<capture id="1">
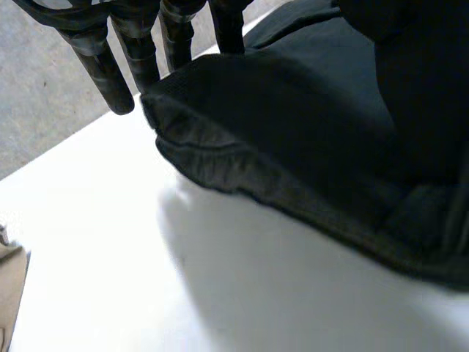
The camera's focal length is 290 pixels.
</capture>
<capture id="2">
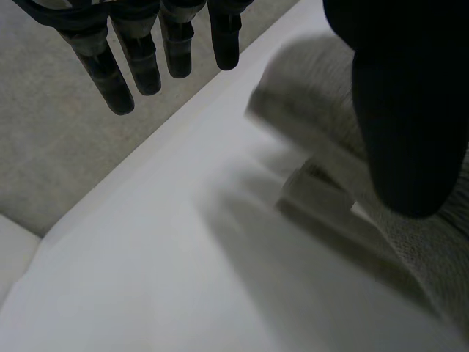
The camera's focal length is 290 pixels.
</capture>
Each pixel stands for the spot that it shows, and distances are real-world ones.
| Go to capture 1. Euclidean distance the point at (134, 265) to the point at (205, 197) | 0.06 meters. |
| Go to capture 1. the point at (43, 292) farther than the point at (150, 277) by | 0.03 meters. |
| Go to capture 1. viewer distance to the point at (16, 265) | 0.22 meters. |
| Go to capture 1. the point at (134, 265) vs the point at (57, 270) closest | The point at (134, 265). |
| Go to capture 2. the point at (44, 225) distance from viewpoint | 0.63 meters. |
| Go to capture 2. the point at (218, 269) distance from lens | 0.19 meters. |
